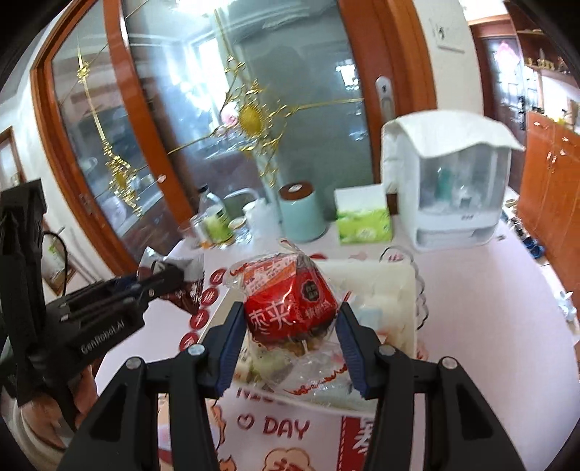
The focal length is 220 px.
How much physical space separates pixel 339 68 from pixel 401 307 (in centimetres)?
53.8

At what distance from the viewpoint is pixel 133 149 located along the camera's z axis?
61.9 centimetres

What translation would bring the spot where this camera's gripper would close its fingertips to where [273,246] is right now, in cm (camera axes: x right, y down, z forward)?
(-4.9, -4.6, 47.2)

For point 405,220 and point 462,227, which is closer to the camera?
point 462,227

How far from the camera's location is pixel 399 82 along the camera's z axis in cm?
36.1

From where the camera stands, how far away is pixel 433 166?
32.7cm

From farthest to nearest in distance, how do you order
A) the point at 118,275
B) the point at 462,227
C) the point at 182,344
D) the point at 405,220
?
1. the point at 118,275
2. the point at 405,220
3. the point at 182,344
4. the point at 462,227

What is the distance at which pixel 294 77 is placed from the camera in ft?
1.365

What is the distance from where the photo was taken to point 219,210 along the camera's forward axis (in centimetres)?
60.0

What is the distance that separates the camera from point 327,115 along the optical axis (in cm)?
47.1

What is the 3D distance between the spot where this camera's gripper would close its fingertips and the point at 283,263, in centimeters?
3.5

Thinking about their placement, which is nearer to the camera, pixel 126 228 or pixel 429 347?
pixel 429 347

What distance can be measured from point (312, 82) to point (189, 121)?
356 mm

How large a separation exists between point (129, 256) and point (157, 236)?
46.8 centimetres

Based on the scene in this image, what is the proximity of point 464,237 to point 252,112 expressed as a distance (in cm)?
59.6

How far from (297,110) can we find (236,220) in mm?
353

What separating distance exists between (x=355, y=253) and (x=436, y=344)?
277mm

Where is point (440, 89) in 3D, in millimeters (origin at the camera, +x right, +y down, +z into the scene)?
(358, -383, 331)

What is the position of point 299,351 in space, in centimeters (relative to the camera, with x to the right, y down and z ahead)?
(0.4, 5.4, 10.8)

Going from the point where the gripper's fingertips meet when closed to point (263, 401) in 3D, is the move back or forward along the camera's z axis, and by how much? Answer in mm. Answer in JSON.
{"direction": "forward", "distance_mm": 160}

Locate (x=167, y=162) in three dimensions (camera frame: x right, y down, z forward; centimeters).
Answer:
(-39.0, -27.5, 58.3)

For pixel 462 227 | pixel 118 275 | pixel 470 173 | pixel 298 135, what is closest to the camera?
pixel 470 173

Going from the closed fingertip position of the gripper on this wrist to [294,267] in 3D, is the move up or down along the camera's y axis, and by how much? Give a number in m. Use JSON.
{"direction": "up", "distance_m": 0.028}

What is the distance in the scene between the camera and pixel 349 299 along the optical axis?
348 millimetres

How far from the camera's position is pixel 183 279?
0.560 ft

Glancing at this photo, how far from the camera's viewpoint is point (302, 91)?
439 mm

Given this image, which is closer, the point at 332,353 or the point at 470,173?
the point at 332,353
